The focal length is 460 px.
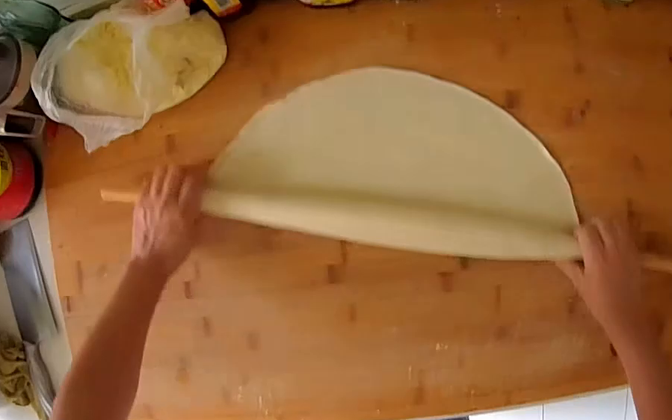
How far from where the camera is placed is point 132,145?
1.743ft

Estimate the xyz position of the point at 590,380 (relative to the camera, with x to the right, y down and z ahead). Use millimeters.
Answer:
(317, 206, 480)

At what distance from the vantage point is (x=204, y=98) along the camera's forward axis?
52.3 cm

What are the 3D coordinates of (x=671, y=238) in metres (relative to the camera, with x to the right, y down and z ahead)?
(0.415, 0.020, 0.461)

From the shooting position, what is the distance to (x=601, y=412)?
1.144 metres

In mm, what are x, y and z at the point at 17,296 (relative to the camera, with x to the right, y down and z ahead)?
(-503, 112, 582)

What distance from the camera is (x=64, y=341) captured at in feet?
1.818

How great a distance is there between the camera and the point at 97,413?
1.062 feet

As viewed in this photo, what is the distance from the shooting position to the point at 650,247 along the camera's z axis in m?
0.462

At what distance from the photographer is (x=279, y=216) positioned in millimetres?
474

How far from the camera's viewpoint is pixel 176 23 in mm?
461

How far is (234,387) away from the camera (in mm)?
517
